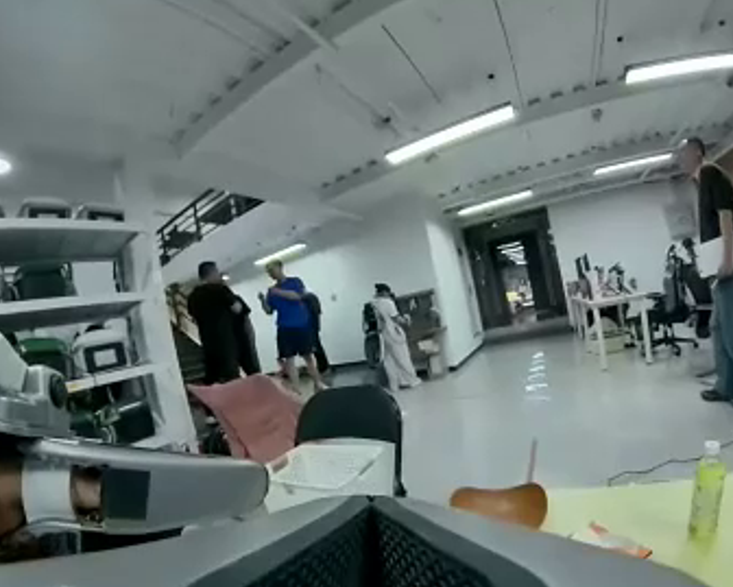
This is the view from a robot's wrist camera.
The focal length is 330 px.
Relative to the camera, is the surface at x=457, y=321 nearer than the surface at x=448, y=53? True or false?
false
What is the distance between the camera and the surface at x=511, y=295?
Depth: 5.67 m.
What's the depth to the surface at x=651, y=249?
4.51 m or so.
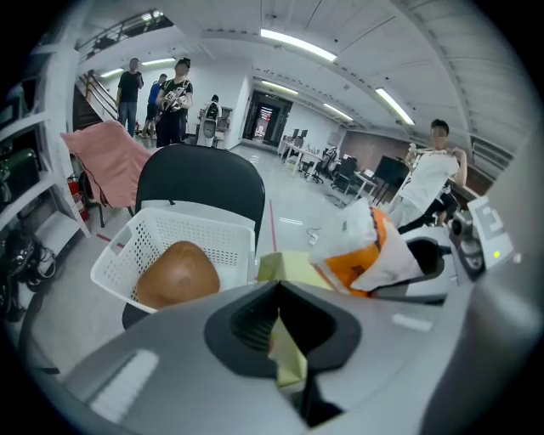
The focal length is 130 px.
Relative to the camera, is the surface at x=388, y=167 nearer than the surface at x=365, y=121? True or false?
true
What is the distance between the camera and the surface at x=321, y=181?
Depth: 4.04 m.
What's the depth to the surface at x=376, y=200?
3.38 m or so.
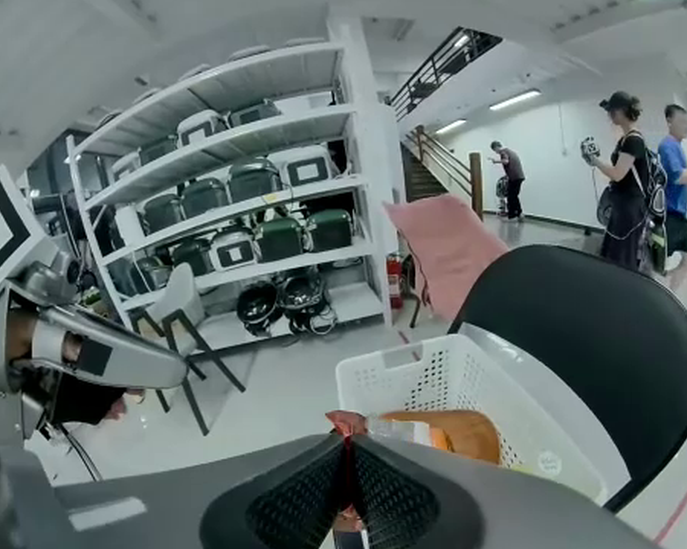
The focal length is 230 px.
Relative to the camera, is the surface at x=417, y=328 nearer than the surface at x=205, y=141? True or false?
false
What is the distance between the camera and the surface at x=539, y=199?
Depth: 3.46 m.
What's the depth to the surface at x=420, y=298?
1.30 m or so.
